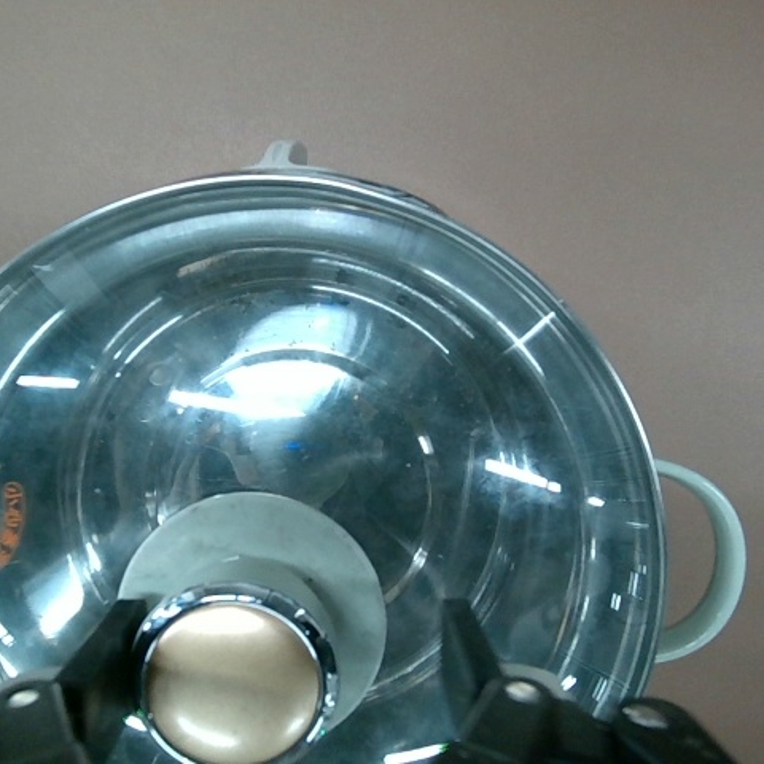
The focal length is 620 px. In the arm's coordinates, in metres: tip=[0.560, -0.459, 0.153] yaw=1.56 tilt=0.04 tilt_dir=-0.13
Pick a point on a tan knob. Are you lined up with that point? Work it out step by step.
Tan knob: at (237, 682)
Going straight down, the gripper lands at: (294, 622)
Error right in the image ≈ -0.009 m
Error up in the image ≈ 0.005 m, after correcting for the viewing angle (in raw pixels, the point is below the landing spot)
Image right, in the arm's axes = (cos(yaw), sin(yaw)) = (cos(1.56), sin(1.56)) = (0.011, 1.000)
Image up, in the arm's axes = (-sin(yaw), cos(yaw)) = (-1.000, 0.011)
Move = error right × image right + error up × image up = -0.009 × (0.011, 1.000) + 0.005 × (-1.000, 0.011) = (-0.005, -0.009) m
New position = tip + move = (0.560, -0.459) + (-0.005, -0.009) = (0.555, -0.468) m
Length of the move = √((-0.005)² + (-0.009)²) = 0.010 m
Lined up (within 0.02 m)? 0.010 < 0.02, so yes
